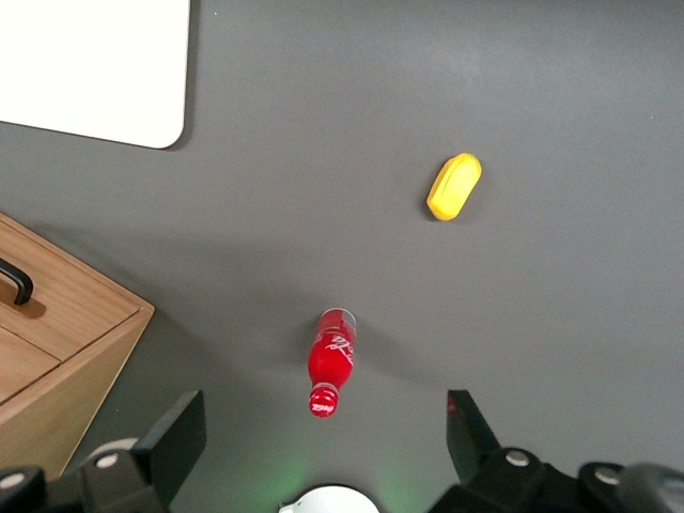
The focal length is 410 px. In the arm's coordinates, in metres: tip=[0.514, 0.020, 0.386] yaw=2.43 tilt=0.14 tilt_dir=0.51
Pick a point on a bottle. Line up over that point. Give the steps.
Bottle: at (331, 358)
Going straight down, the gripper lands at: (354, 220)
Gap right in the picture ≈ -0.024 m
Gap up in the picture ≈ -0.133 m
Picture right, in the arm's axes = (cos(yaw), sin(yaw)) = (cos(2.43), sin(2.43)) = (-0.757, 0.653)
Picture up, in the arm's axes = (-sin(yaw), cos(yaw)) = (-0.653, -0.757)
Move = gap right × picture right + gap up × picture up = -0.024 × (-0.757, 0.653) + (-0.133) × (-0.653, -0.757) = (0.105, 0.085) m
Target = tip + move = (0.514, 0.020) + (0.105, 0.085) = (0.619, 0.105) m
Length of the move = √(0.105² + 0.085²) = 0.135 m
Lined up before moving (within 0.02 m)? 0.135 ≥ 0.02, so no
